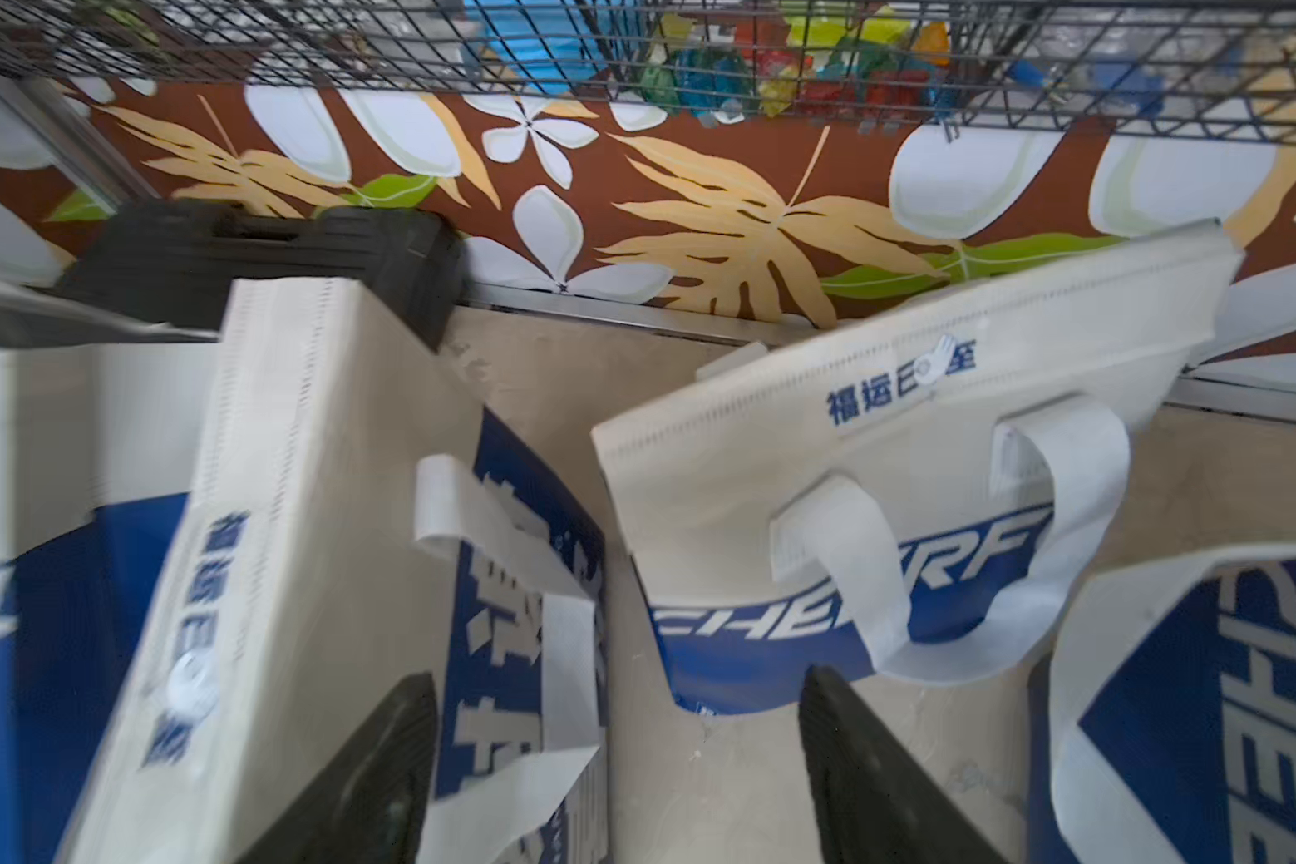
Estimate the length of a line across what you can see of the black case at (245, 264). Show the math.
True span: about 36.0 cm
Endpoints: (86, 251), (462, 282)
Apparent span = sqrt((462 - 86)^2 + (282 - 251)^2) = 377 px
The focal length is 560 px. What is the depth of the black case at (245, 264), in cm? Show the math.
Depth = focal length * true span / apparent span = 560 * 36.0 / 377 = 53.5 cm
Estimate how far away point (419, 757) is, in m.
0.09
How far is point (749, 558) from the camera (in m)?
0.18
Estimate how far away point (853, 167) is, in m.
0.36
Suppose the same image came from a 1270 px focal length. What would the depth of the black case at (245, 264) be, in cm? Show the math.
Depth = focal length * true span / apparent span = 1270 * 36.0 / 377 = 121.3 cm
